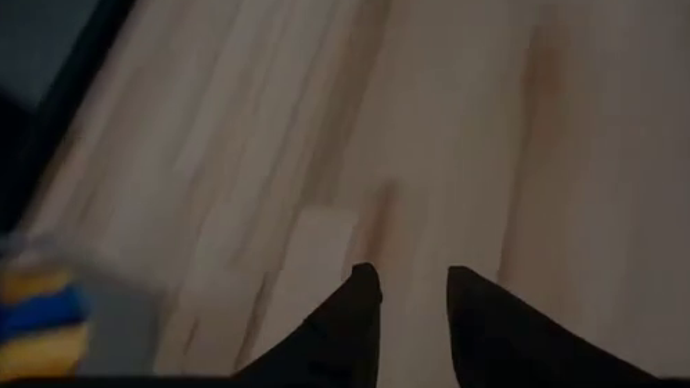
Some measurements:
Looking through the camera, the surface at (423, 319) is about 251 mm away.
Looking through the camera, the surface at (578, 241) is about 240 mm away.
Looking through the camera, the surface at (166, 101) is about 399 mm away.
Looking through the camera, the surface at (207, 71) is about 399 mm away.
